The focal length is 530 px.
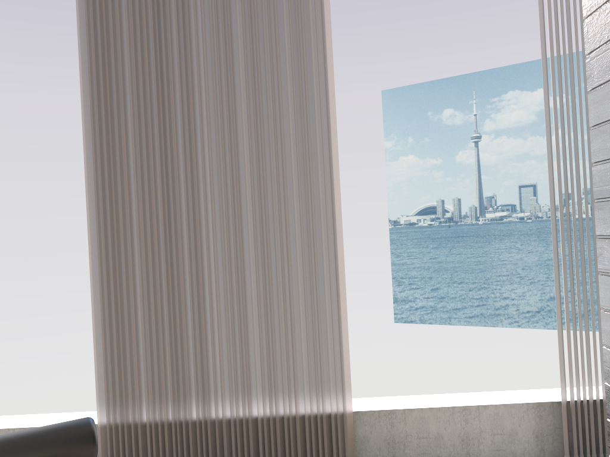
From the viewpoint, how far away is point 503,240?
97.8ft

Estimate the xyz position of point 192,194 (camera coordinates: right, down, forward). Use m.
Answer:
(-0.50, -0.15, 2.33)

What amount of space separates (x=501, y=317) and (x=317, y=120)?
30.3m

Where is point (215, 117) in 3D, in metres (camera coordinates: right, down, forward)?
(-0.39, -0.49, 2.32)

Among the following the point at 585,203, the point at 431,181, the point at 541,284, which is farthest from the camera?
the point at 431,181

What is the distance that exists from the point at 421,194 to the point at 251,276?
30848 mm

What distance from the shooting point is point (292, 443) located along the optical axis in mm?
2310

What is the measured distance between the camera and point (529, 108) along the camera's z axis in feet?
95.0

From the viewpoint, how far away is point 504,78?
97.1 ft

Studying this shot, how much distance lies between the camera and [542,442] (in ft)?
7.77

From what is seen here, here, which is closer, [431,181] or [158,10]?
[158,10]

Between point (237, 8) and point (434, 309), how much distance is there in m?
31.2

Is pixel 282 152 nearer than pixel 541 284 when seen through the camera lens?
Yes

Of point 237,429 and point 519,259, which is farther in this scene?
point 519,259

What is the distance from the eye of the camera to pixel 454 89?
31047 mm

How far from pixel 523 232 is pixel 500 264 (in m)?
2.18

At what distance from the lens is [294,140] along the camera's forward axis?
234cm

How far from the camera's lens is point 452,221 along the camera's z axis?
103 ft

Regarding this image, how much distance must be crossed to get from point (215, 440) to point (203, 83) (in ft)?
5.21

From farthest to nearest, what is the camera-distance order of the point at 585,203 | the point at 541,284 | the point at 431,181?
the point at 431,181
the point at 541,284
the point at 585,203

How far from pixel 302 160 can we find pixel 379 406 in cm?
118

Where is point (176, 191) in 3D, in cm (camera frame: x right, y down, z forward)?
(-57, -16, 235)

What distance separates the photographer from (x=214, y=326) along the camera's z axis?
91.8 inches
